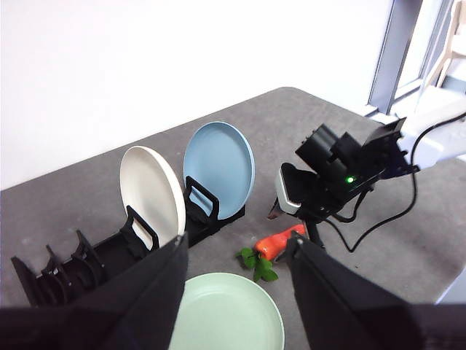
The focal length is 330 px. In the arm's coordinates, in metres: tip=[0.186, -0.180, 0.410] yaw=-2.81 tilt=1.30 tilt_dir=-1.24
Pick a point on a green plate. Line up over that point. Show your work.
Green plate: pixel (229, 317)
Spot straight below the gripper: below the picture
Error right in the picture ≈ -0.014 m
Error up in the picture ≈ 0.205 m
Picture right, in the arm's axes = (cos(yaw), sin(yaw)) = (cos(-2.81), sin(-2.81)) = (-0.946, -0.326)
Picture up, in the arm's axes = (-sin(yaw), cos(yaw)) = (0.326, -0.946)
Move = error right × picture right + error up × picture up = -0.014 × (-0.946, -0.326) + 0.205 × (0.326, -0.946) = (0.080, -0.189) m
New position = tip + move = (0.186, -0.180) + (0.080, -0.189) = (0.266, -0.369) m
Length of the move = √(0.080² + (-0.189)²) = 0.205 m
Lined up to begin with (within 0.02 m)? 0.205 ≥ 0.02, so no
